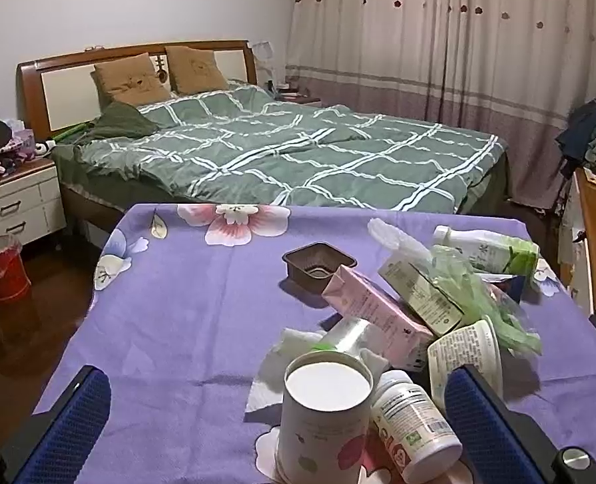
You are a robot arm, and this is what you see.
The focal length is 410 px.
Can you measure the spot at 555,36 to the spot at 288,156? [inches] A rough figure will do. ~95 in
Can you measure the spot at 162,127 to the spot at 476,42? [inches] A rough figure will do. ~93 in
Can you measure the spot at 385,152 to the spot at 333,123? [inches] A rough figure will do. ~23 in
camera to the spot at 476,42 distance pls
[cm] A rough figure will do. ~267 cm
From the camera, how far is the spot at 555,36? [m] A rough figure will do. ~2.30 m
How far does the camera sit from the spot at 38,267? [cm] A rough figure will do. ~180 cm
